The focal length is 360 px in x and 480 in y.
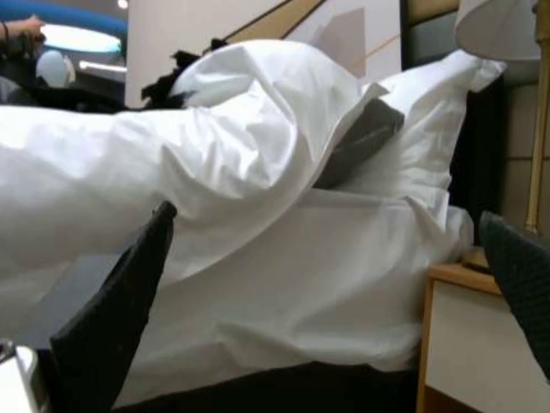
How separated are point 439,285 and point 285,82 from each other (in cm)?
32.5

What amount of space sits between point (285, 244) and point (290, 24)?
973 mm

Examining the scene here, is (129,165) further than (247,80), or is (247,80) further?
(247,80)

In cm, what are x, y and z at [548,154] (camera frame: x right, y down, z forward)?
(52.5, -7.5, 65.4)

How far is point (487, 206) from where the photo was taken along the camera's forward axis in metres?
0.72

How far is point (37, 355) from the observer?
0.238 feet

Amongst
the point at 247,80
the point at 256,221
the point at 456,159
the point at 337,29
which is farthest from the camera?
the point at 337,29

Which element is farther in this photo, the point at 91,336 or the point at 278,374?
the point at 278,374

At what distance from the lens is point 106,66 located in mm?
3224

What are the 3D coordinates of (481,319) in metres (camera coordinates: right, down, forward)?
(0.290, 0.119, 0.478)

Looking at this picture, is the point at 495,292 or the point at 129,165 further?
the point at 495,292

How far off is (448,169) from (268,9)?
3.042 ft

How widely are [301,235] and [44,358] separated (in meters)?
0.39

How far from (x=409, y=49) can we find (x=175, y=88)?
54.2 cm

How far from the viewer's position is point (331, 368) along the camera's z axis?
20.15 inches

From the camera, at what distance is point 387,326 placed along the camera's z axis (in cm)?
53.0

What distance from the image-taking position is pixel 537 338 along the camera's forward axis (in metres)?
0.09

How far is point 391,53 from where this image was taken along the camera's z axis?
0.85m

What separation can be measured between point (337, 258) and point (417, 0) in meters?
0.65

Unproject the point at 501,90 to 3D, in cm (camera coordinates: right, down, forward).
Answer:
(46.6, -17.9, 71.1)

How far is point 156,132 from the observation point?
1.160ft

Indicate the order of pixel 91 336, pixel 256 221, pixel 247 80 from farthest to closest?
pixel 247 80, pixel 256 221, pixel 91 336

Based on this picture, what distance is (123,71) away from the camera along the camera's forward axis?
3.26m
